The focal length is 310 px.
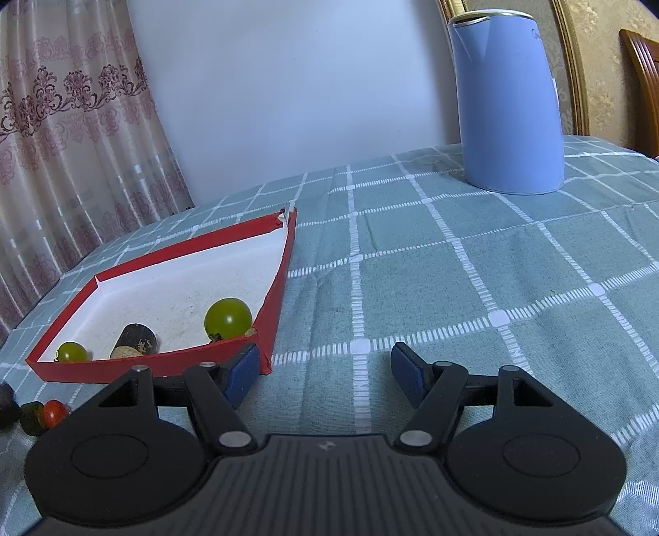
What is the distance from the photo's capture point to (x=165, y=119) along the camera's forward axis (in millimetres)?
1121

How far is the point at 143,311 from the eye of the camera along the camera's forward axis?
0.30 meters

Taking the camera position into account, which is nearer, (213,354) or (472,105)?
(213,354)

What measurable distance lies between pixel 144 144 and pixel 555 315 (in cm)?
150.1

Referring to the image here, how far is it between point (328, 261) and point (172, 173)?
4.277 ft

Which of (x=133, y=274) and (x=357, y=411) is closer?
(x=357, y=411)

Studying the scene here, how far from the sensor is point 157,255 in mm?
357

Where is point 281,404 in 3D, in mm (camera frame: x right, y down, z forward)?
(-25, 73, 165)

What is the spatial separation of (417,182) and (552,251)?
0.24 meters

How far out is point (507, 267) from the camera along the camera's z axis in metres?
0.21

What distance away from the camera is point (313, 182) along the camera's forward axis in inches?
21.42

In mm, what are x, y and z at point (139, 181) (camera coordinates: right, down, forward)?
(-817, -414, 1127)

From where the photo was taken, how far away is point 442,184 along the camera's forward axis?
380mm

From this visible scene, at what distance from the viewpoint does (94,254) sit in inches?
25.37

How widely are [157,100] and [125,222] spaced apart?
22.55 inches

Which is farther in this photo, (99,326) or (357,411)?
(99,326)

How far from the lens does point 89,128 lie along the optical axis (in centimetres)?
83.5

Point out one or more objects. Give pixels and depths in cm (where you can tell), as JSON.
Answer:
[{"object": "red tomato", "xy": [54, 411]}, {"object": "blue kettle", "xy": [508, 103], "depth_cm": 26.1}, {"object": "green tomatoes", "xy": [227, 317], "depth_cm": 20.4}]
